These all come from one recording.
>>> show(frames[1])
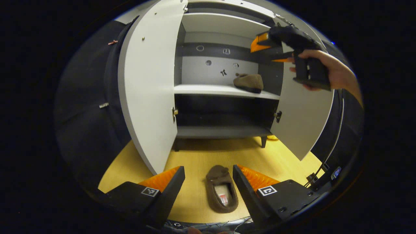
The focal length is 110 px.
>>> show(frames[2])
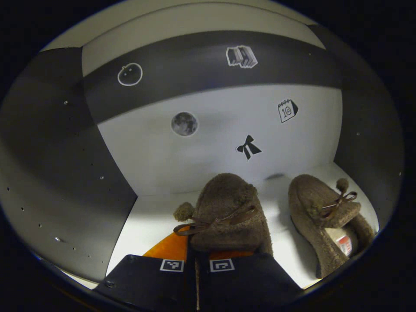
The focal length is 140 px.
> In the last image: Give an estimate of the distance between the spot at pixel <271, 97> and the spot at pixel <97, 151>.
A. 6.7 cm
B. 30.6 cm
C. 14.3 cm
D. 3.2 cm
B. 30.6 cm
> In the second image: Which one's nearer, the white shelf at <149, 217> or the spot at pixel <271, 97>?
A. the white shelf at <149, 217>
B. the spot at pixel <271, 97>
B. the spot at pixel <271, 97>
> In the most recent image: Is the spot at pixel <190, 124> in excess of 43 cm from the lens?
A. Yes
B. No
B. No
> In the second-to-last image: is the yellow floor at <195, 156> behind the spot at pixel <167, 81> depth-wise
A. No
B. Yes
B. Yes
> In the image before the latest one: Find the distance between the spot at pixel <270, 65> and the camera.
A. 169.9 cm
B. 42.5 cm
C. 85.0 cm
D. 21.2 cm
B. 42.5 cm
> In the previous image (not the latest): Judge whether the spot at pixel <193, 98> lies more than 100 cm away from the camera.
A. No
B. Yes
A. No
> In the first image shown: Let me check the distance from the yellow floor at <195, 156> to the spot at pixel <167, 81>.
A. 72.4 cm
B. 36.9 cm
B. 36.9 cm
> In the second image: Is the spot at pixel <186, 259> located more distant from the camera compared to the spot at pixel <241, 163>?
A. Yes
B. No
B. No
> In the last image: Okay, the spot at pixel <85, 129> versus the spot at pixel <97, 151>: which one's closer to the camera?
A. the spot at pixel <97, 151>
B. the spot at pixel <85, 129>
B. the spot at pixel <85, 129>
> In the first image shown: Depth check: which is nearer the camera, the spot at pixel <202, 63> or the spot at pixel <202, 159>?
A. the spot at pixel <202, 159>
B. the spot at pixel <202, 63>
A. the spot at pixel <202, 159>
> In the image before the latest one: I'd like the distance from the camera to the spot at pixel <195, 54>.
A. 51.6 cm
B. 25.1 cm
A. 51.6 cm
